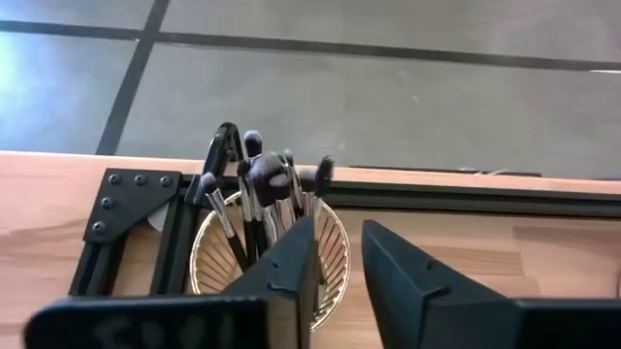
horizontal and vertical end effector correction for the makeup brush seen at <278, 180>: Left by 26 millimeters and up by 4 millimeters.
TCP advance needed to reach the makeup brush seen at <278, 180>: 42 millimeters.
